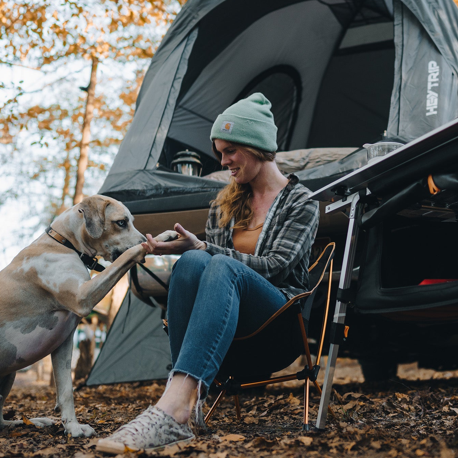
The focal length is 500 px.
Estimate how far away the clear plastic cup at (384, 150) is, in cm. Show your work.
Edge pixels: (367, 157), (403, 144)
Actual size ≈ 16.2 cm
Size in the image = √((403 - 367)² + (157 - 144)²) = 38 px
Distance from the camera = focal length × actual size / size in the image = 500 × 16.2 / 38 = 213.2 cm
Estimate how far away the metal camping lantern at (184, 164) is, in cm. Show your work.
Edge pixels: (170, 164), (202, 164)
Actual size ≈ 25.6 cm
Size in the image = 202 - 170 = 32 px
Distance from the camera = focal length × actual size / size in the image = 500 × 25.6 / 32 = 400.0 cm
